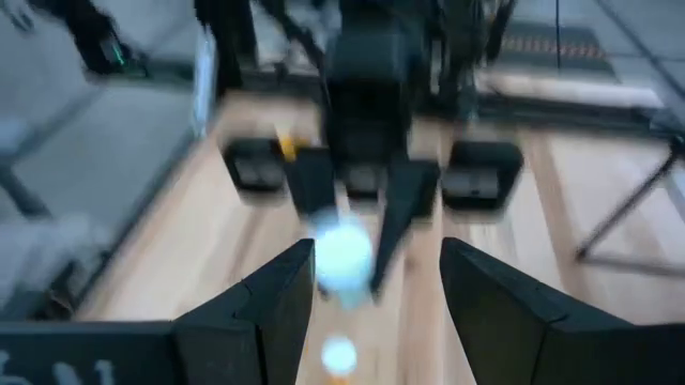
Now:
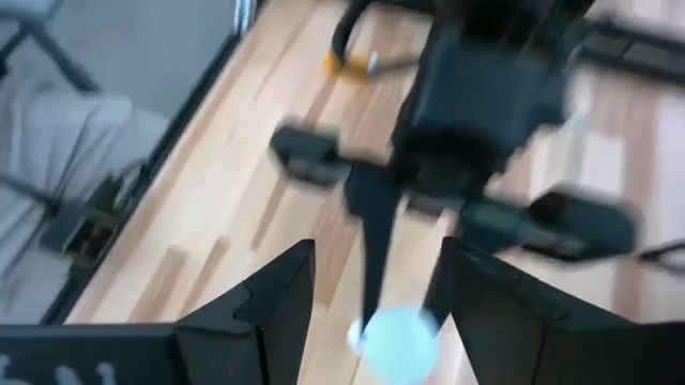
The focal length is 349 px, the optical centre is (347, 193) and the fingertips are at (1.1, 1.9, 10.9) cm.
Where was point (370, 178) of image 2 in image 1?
[311, 163]
